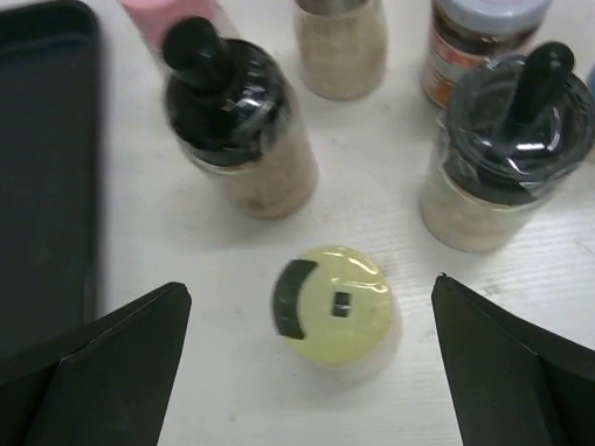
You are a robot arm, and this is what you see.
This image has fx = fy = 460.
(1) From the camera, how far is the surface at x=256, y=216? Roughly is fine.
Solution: Approx. 30 cm
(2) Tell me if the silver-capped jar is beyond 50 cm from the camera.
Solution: Nope
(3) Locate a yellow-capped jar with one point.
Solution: x=334, y=308
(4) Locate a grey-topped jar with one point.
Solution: x=510, y=146
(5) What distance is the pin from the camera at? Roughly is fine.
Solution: I can't see the pin here.
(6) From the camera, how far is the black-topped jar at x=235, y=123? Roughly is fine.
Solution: Approx. 21 cm
